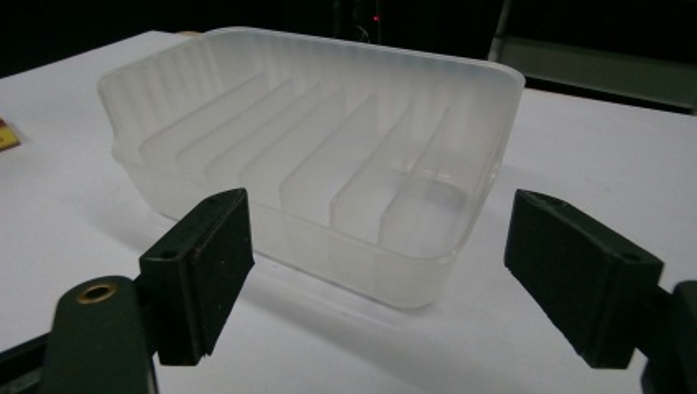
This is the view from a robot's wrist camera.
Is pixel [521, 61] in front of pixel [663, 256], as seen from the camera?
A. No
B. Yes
A. No
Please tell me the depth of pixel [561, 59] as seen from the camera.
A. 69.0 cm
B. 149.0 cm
B. 149.0 cm
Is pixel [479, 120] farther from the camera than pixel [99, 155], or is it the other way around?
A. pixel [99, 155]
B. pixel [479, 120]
A. pixel [99, 155]
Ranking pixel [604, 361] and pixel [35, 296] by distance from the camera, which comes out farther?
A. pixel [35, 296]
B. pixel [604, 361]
A. pixel [35, 296]
